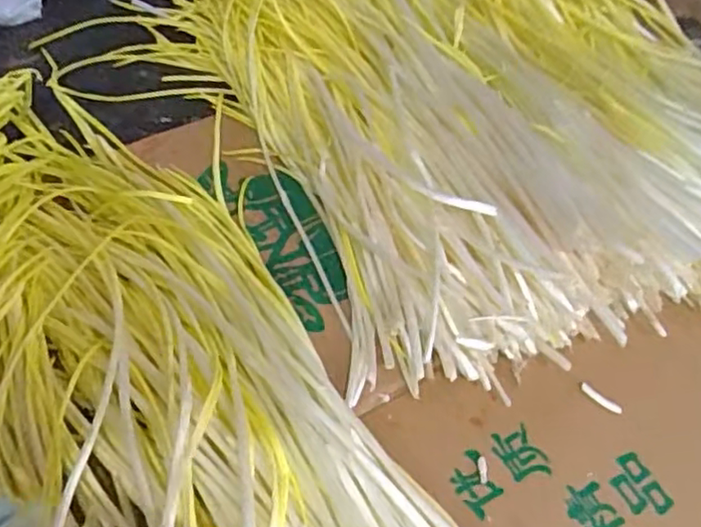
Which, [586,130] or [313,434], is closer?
[313,434]

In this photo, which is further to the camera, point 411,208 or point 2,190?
point 2,190

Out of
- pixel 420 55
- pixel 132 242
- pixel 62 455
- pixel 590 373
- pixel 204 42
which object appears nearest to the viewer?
pixel 62 455

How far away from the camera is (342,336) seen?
0.442 m

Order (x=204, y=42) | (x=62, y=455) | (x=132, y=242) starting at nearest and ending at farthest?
1. (x=62, y=455)
2. (x=132, y=242)
3. (x=204, y=42)

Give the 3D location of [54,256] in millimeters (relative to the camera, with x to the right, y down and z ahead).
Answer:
(-198, -4, 451)

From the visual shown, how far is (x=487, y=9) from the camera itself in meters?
0.520

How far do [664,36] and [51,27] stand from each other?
55.0 cm

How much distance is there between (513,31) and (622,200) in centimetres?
17.2

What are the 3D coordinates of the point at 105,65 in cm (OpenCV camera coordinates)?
(-22.1, -17.9, 61.3)

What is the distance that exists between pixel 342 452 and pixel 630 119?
12.08 inches

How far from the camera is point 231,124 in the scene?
1.784 feet

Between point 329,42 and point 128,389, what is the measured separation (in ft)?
1.047

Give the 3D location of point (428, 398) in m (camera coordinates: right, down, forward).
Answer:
(0.050, 0.087, 0.415)

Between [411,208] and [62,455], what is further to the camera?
[411,208]

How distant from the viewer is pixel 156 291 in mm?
434

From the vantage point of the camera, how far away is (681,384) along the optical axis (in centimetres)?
40.7

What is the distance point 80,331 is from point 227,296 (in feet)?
0.301

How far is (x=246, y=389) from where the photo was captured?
0.398 metres

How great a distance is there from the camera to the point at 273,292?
0.431 metres

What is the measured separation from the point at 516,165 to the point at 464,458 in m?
0.194

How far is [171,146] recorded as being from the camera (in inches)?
21.43

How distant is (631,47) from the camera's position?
49.8 centimetres
